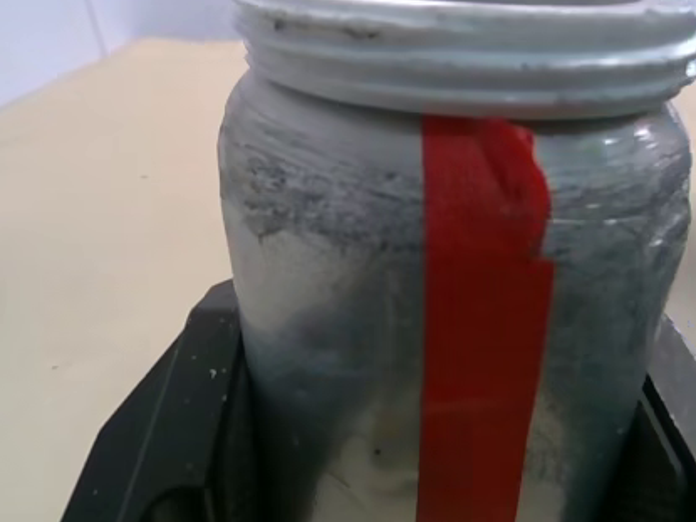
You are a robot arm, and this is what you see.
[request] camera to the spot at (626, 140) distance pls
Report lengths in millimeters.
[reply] About 56 mm.
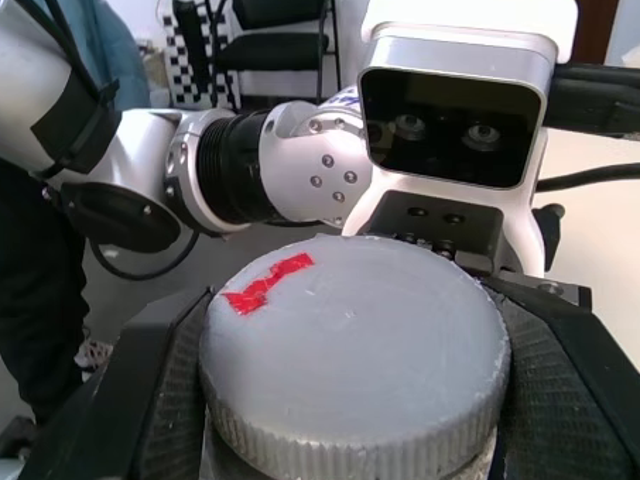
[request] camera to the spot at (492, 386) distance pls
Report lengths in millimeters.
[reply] About 79 mm.
